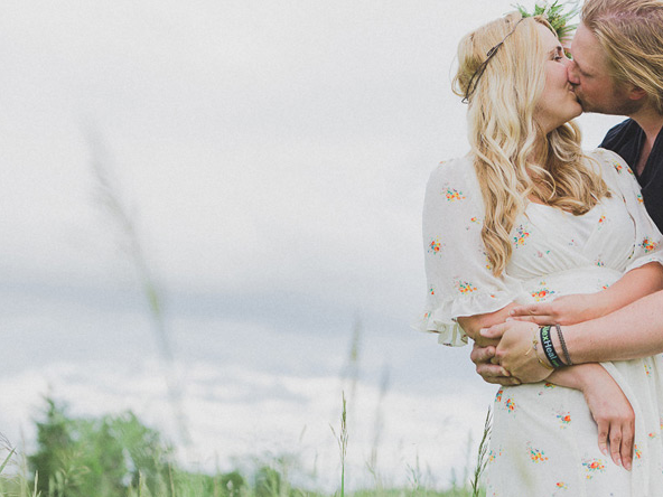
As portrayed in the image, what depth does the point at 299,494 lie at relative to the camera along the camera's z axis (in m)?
3.37

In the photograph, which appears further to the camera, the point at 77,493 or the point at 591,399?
the point at 77,493

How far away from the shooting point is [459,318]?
2753 millimetres

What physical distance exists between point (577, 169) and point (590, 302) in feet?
1.78

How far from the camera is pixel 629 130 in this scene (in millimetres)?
3470

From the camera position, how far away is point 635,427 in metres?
2.50

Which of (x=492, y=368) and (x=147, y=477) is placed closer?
(x=492, y=368)

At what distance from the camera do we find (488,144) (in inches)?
114

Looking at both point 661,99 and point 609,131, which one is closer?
point 661,99

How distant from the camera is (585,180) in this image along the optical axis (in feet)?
9.42

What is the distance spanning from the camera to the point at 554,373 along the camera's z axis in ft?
8.47

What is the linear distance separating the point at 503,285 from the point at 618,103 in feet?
3.05

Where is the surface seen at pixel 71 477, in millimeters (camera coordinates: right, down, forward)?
(-906, 800, 3105)

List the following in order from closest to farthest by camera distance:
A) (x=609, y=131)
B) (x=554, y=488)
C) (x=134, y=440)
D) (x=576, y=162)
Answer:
(x=134, y=440) → (x=554, y=488) → (x=576, y=162) → (x=609, y=131)

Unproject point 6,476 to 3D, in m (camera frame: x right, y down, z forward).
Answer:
(-0.81, 0.57, 2.23)

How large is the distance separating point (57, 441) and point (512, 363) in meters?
7.91

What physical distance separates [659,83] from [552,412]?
1.25 meters

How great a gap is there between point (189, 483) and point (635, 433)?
4.22 feet

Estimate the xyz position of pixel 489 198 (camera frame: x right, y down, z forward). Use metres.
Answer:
(0.50, -0.16, 2.73)

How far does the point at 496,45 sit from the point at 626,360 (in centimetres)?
124

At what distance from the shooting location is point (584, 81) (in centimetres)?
308

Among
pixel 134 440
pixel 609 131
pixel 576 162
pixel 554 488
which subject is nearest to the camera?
pixel 134 440

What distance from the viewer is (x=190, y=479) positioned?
205 centimetres
